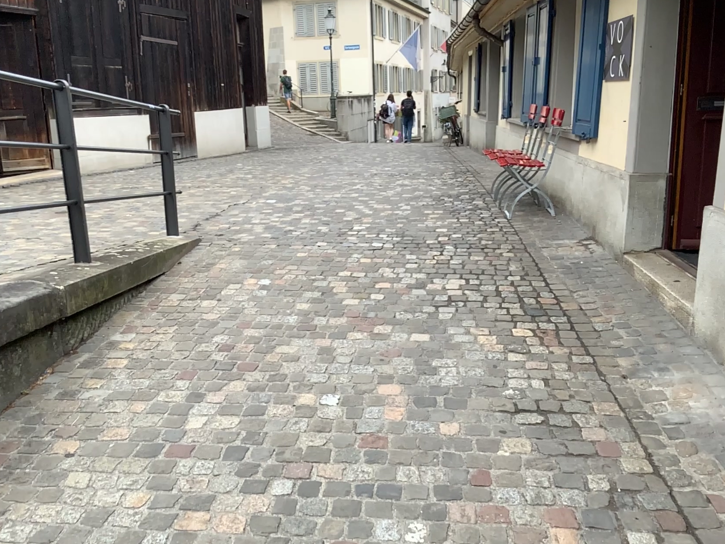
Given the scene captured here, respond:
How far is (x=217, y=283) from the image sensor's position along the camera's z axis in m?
4.40

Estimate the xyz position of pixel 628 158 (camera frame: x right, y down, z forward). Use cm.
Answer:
(165, -70, 432)

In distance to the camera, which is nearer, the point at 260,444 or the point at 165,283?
the point at 260,444

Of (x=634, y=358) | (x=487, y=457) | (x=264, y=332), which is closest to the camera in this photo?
(x=487, y=457)

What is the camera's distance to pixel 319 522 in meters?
2.17

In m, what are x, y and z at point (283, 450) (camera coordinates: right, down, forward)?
(-0.29, 0.65, 2.56)

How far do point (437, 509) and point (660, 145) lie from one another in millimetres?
3072

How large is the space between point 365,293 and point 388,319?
0.46m

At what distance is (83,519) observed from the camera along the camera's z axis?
2196 millimetres

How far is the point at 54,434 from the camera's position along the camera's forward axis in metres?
2.70

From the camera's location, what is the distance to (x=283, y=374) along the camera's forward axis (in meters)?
3.15

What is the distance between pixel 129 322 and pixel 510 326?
6.68ft

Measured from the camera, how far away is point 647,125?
168 inches

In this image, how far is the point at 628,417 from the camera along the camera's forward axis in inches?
107

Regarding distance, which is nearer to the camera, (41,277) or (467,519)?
(467,519)

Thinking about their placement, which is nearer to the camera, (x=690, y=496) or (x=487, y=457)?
(x=690, y=496)

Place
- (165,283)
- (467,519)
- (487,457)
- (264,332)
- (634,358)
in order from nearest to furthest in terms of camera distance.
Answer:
(467,519) → (487,457) → (634,358) → (264,332) → (165,283)

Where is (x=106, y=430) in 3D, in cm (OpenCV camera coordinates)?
(-99, 62, 272)

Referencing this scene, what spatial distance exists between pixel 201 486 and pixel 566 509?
119cm

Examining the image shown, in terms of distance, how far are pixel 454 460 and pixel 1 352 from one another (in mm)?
1916

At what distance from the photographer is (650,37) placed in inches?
163

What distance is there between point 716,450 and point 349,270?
8.71ft

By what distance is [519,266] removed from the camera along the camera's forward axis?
15.2 ft
